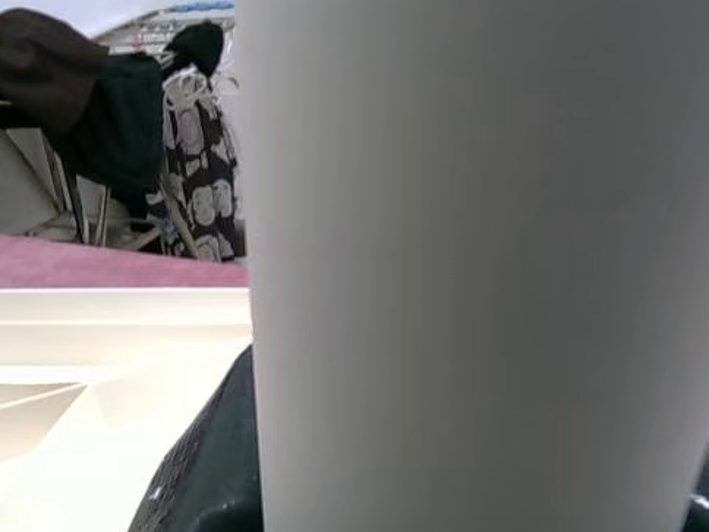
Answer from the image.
Estimate the camera's range to the leg at x=498, y=274. Give it in m.
0.057 m
Estimate depth: the point at x=371, y=431. Give it in m.
0.062 m
I want to know how far the point at x=570, y=491 is from the camera. Give it in m.
0.061 m
Relative to the camera, is the point at x=125, y=263 nearer than the point at x=331, y=32?
no
How far does the camera sit from the point at x=651, y=103 in m?
0.052 m
distance from camera to the point at x=475, y=194 in m?
0.056 m
Let me check the distance from the point at x=570, y=491 to the leg at x=498, y=274. Give it in m.
0.025 m
In this picture, how far from the camera is the point at x=365, y=336 in m?
0.061 m
